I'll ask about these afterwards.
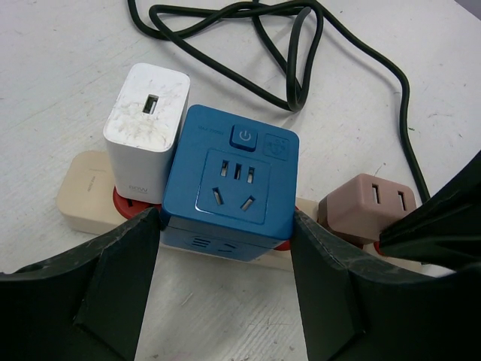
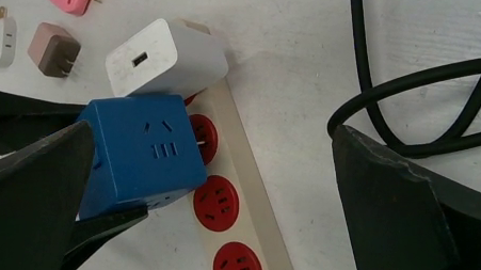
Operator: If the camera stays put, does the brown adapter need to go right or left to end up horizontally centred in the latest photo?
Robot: Right.
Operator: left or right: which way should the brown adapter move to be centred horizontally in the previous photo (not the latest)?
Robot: Left.
